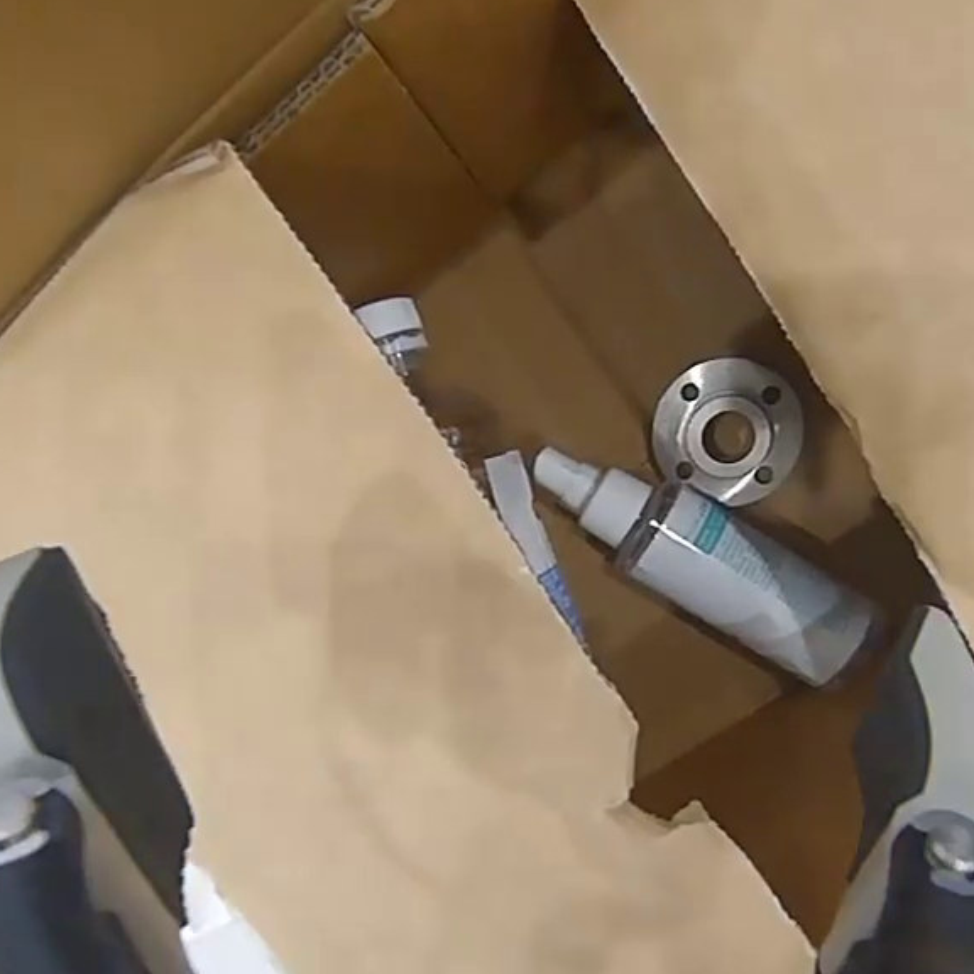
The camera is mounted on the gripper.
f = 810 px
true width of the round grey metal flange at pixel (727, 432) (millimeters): 56
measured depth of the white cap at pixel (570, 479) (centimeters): 30.2
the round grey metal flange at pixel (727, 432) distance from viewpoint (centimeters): 29.3
